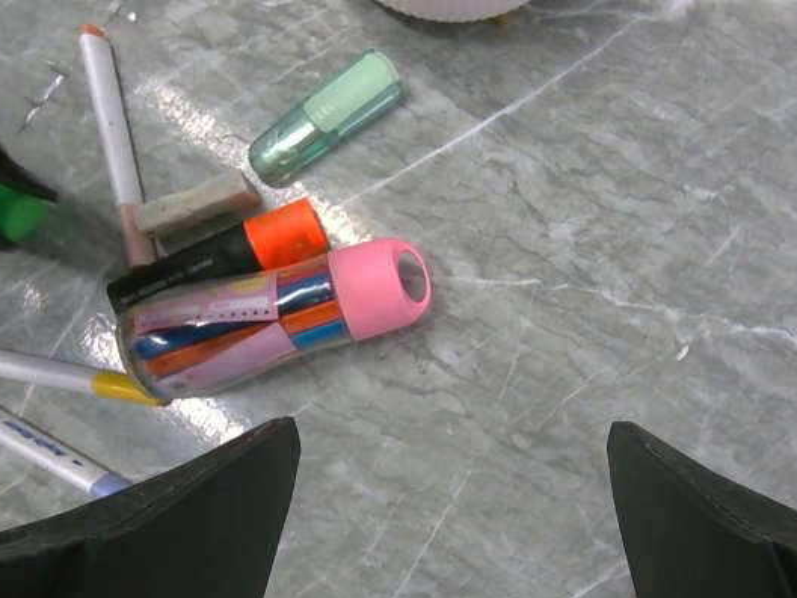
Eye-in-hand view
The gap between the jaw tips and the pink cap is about one hundred twenty-three millimetres.
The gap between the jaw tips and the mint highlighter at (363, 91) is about two hundred eleven millimetres.
